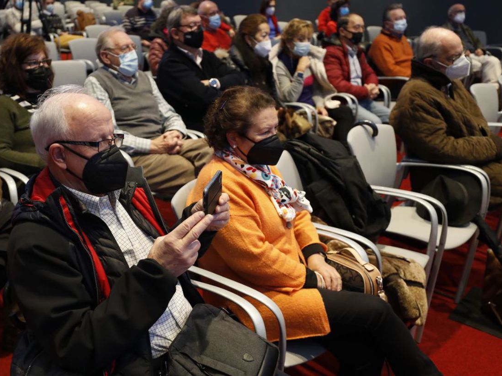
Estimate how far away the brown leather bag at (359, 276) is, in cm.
193.3
